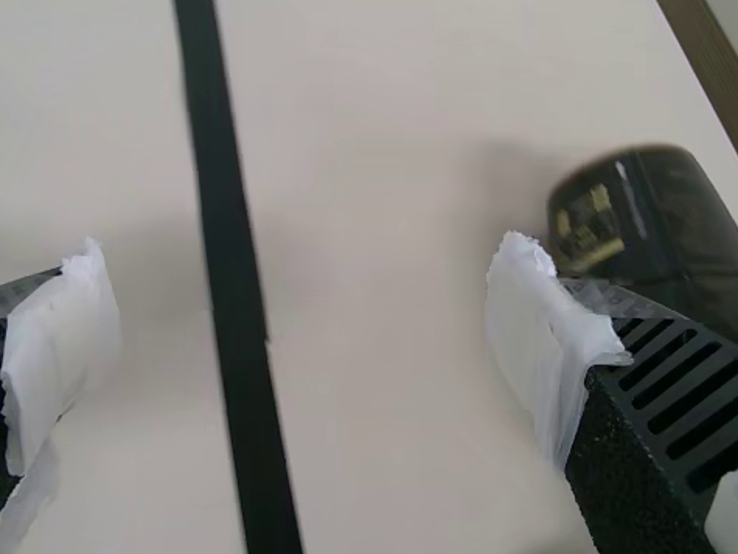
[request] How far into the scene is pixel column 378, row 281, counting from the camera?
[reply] 247 mm
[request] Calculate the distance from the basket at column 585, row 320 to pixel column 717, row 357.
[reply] Not in frame
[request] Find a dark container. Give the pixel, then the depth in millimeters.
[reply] column 661, row 239, 239 mm
